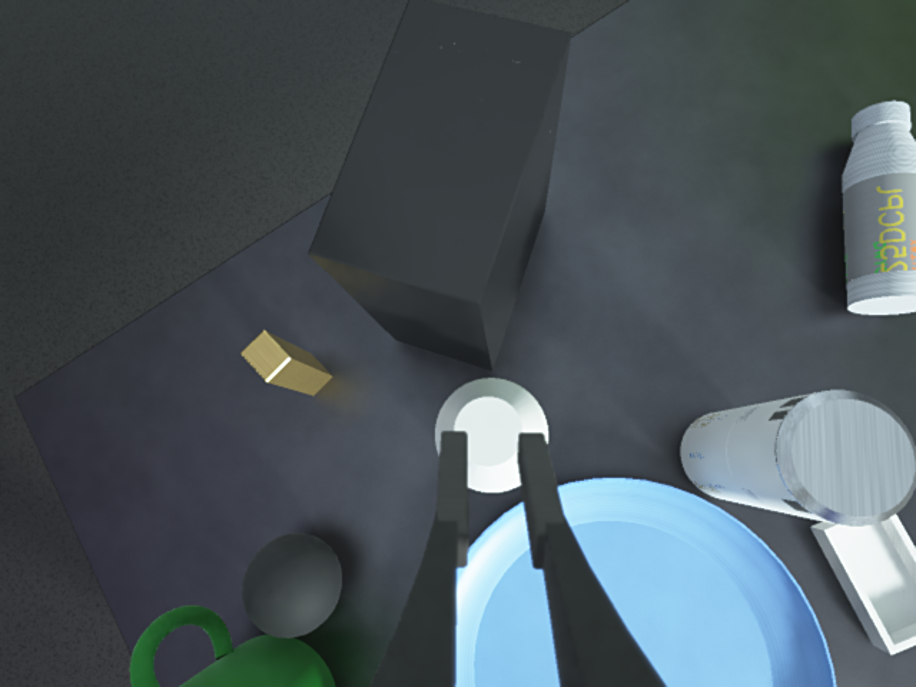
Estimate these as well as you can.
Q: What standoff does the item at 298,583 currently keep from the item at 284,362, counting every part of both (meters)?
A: 0.086m.
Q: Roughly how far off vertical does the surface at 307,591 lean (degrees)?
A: 53 degrees.
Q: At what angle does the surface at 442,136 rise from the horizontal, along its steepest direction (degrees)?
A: 0 degrees.
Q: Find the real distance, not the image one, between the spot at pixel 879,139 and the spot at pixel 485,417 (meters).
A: 0.309m.
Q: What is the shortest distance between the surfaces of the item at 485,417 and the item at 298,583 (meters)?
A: 0.090m.
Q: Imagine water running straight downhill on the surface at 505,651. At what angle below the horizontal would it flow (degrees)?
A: 0 degrees.
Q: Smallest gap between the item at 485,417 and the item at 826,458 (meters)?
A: 0.087m.
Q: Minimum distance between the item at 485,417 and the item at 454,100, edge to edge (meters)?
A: 0.016m.
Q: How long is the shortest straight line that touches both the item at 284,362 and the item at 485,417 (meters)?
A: 0.089m.
